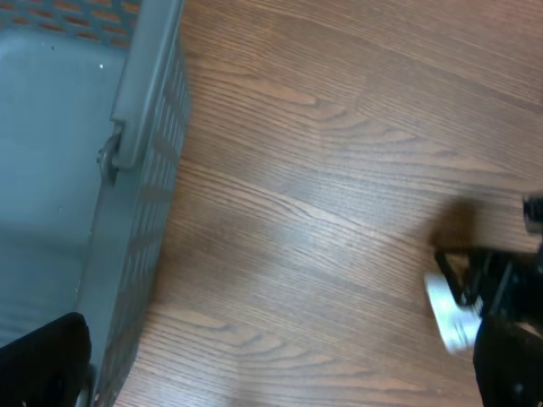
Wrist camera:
How far off are the gripper fingertips from the basket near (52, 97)?
(A) 11.1 cm
(B) 21.7 cm
(C) 42.5 cm
(C)
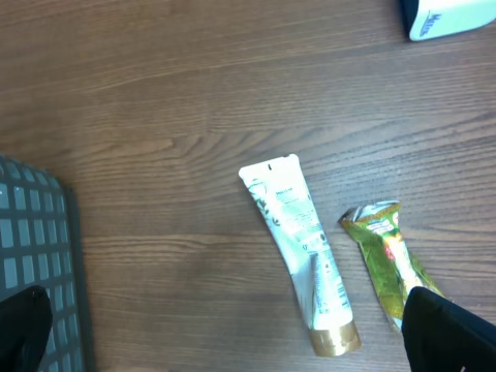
How far off are the gripper fingertips from the gold cap?
(A) 7.4 cm
(B) 28.2 cm
(C) 14.5 cm
(B)
